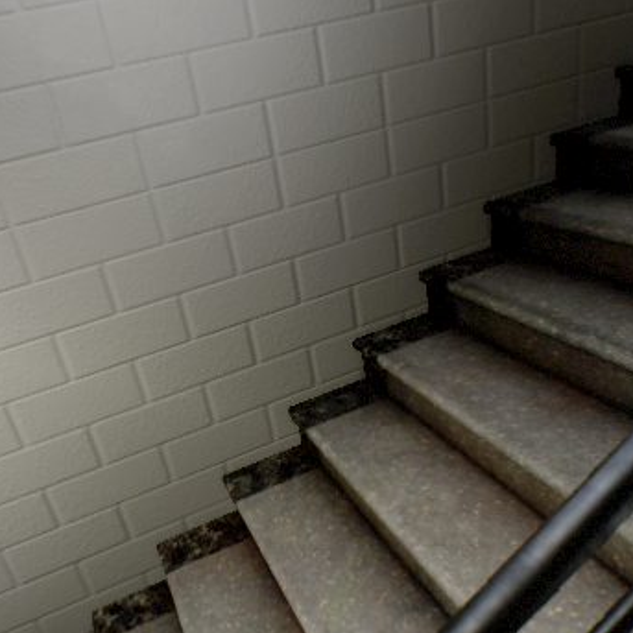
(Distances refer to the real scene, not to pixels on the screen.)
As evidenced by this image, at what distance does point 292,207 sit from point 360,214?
26cm

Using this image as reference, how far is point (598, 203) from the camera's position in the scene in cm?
204

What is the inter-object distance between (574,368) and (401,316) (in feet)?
2.26

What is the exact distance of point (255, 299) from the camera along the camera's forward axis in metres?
1.97

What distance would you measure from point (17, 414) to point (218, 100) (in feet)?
3.68

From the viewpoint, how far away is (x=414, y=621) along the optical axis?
1.50 meters

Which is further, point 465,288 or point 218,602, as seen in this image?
point 465,288

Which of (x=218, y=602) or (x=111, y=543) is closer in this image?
(x=218, y=602)

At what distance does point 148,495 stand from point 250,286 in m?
0.82

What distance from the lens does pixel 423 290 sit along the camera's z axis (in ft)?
7.44

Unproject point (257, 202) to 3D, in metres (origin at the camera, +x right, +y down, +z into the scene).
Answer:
(-0.20, -0.36, 1.87)

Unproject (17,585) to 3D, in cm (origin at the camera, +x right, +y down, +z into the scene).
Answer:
(-103, 93, 190)

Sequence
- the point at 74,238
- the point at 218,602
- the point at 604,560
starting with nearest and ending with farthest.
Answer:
the point at 604,560, the point at 74,238, the point at 218,602

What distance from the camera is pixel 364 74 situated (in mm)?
1898

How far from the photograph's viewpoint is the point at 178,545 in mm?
2074

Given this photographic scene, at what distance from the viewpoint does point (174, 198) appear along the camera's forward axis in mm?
1744

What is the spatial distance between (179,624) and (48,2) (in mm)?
1940

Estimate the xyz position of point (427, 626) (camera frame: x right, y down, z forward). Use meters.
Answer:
(0.27, 0.78, 1.48)

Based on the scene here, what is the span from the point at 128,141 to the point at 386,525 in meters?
1.28

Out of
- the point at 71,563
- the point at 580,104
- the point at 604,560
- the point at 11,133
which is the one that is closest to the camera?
the point at 604,560

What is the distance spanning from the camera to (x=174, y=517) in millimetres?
2091

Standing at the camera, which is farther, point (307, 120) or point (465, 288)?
point (465, 288)

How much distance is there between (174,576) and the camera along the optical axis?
6.37 feet
